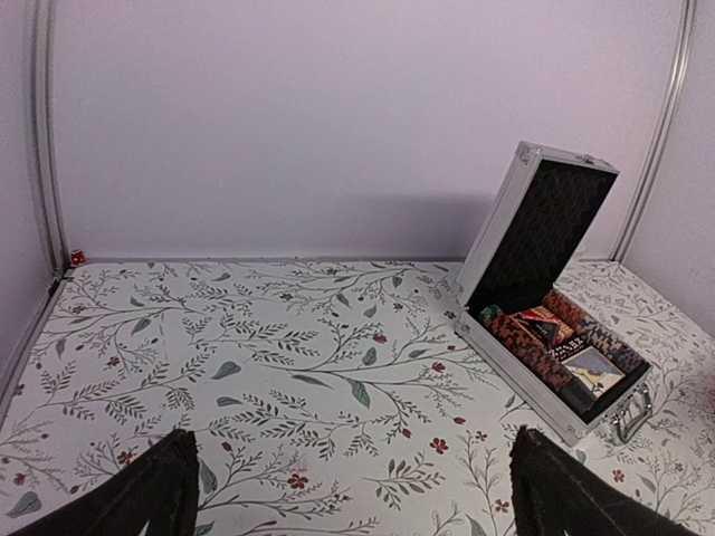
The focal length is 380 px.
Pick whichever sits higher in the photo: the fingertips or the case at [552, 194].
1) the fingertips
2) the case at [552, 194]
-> 2)
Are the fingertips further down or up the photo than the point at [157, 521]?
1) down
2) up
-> 2)
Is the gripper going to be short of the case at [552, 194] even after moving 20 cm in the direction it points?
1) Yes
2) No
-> 1)
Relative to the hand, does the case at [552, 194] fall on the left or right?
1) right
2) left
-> 1)
